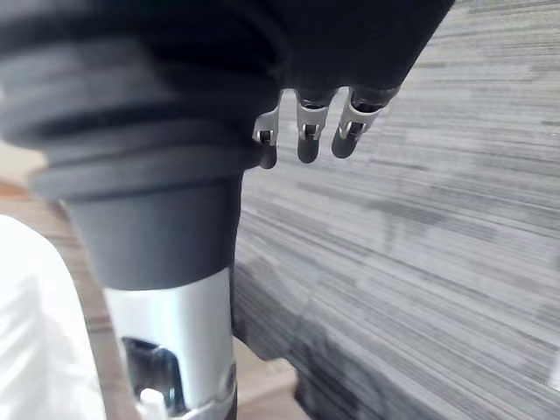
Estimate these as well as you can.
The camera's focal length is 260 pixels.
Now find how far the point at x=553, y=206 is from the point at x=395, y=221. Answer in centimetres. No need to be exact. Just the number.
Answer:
28
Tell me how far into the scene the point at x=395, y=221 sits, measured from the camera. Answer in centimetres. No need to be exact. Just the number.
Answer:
67
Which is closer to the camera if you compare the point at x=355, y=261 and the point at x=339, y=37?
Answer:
point at x=339, y=37
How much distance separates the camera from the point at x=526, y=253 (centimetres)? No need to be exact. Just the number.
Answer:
49
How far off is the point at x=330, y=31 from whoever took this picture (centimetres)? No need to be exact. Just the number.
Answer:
7
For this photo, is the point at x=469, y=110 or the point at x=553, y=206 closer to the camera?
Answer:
point at x=553, y=206
